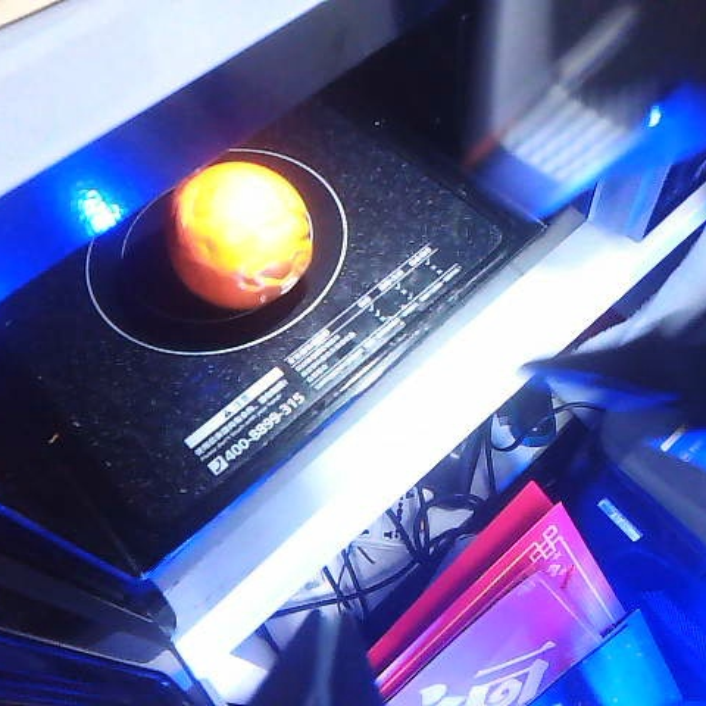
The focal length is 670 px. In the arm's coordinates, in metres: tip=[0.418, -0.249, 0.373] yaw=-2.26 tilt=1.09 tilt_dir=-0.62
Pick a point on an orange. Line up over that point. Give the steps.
Orange: pixel (240, 246)
Going straight down, the gripper lands: below the image
Offset right in the image ~ -0.086 m
Offset up in the image ~ 0.202 m
Image right, in the arm's axes = (cos(yaw), sin(yaw)) = (cos(-2.26), sin(-2.26)) = (-0.636, -0.772)
Image up, in the arm's axes = (-sin(yaw), cos(yaw)) = (0.772, -0.636)
Move = offset right * image right + offset up * image up = -0.086 * (-0.636, -0.772) + 0.202 * (0.772, -0.636) = (0.211, -0.062) m
Target = tip + move = (0.418, -0.249) + (0.211, -0.062) = (0.629, -0.311) m
Distance to move = sqrt(0.211**2 + (-0.062)**2) = 0.220 m
Lined up to begin with (within 0.02 m)? 0.220 >= 0.02, so no
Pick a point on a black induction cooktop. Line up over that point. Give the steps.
Black induction cooktop: pixel (112, 405)
Going straight down, the gripper lands: below the image
Offset right in the image ~ -0.169 m
Offset up in the image ~ 0.151 m
Image right, in the arm's axes = (cos(yaw), sin(yaw)) = (cos(-2.26), sin(-2.26)) = (-0.636, -0.772)
Image up, in the arm's axes = (-sin(yaw), cos(yaw)) = (0.772, -0.636)
Move = offset right * image right + offset up * image up = -0.169 * (-0.636, -0.772) + 0.151 * (0.772, -0.636) = (0.224, 0.034) m
Target = tip + move = (0.418, -0.249) + (0.224, 0.034) = (0.642, -0.215) m
Distance to move = sqrt(0.224**2 + 0.034**2) = 0.227 m
Lined up to begin with (within 0.02 m)? 0.227 >= 0.02, so no
